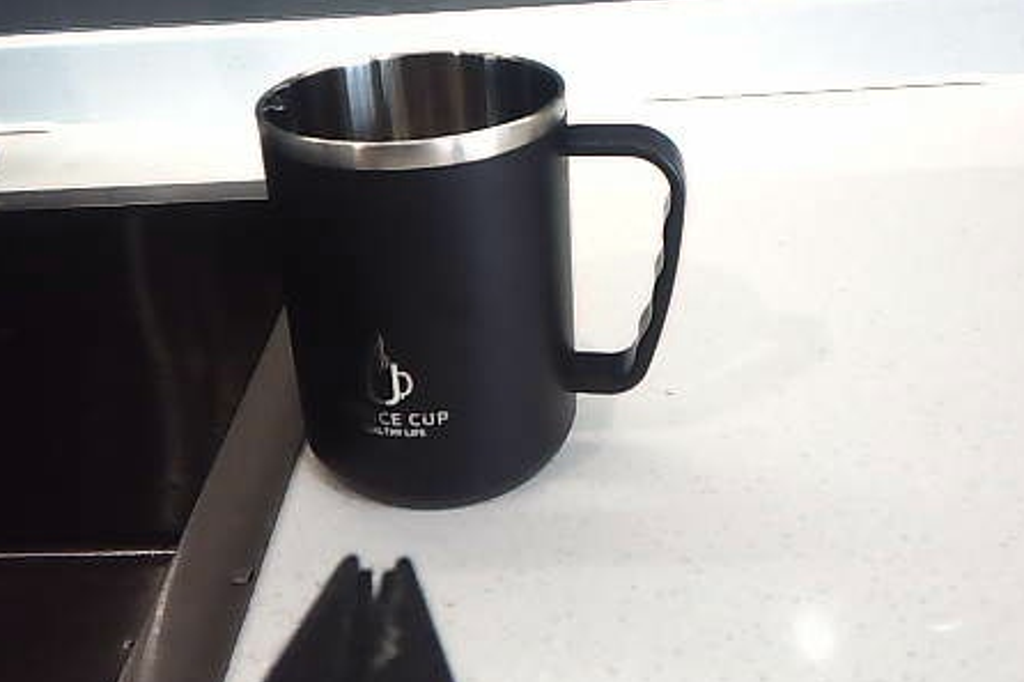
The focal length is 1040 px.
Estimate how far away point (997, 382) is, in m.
0.329
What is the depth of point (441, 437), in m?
0.276
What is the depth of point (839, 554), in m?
0.264
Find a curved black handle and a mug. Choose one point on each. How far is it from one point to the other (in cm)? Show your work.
Curved black handle: pixel (607, 373), depth ≈ 29.8 cm
Mug: pixel (416, 166), depth ≈ 24.5 cm
Difference in the image plane ≈ 7.7 cm
Depth difference = 29.8 - 24.5 = 5.3 cm
Distance = √(difference in the image plane² + depth difference²) = √(7.7² + 5.3²) = 9.3 cm
